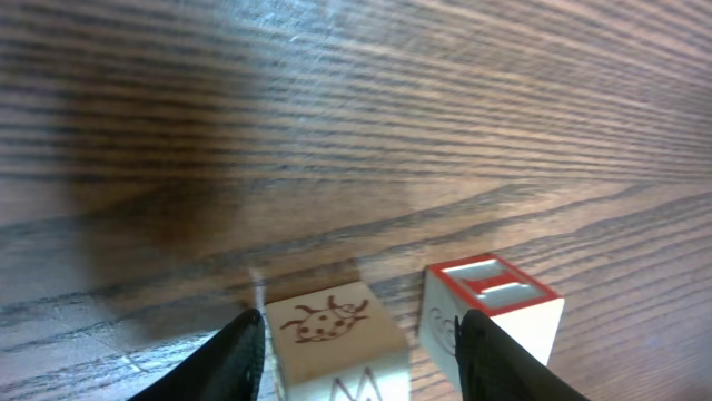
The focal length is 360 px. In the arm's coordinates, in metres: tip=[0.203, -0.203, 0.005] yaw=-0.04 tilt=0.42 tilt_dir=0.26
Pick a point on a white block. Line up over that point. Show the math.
White block: at (342, 351)
Where the gripper would land: (354, 329)
Offset right in the picture ≈ -0.007 m
Offset up in the picture ≈ 0.003 m
Picture right, in the arm's axes = (cos(yaw), sin(yaw)) = (cos(-0.04), sin(-0.04)) = (0.999, -0.040)
Picture up, in the arm's axes = (-sin(yaw), cos(yaw)) = (0.040, 0.999)
Move = offset right · picture right + offset up · picture up = -0.007 · (0.999, -0.040) + 0.003 · (0.040, 0.999) = (-0.007, 0.003) m
Goal = tip + move = (0.203, -0.203) + (-0.007, 0.003) = (0.196, -0.200) m
Length of the move = √((-0.007)² + 0.003²) = 0.008 m
Lined up already (within 0.02 m)? 0.008 < 0.02, so yes
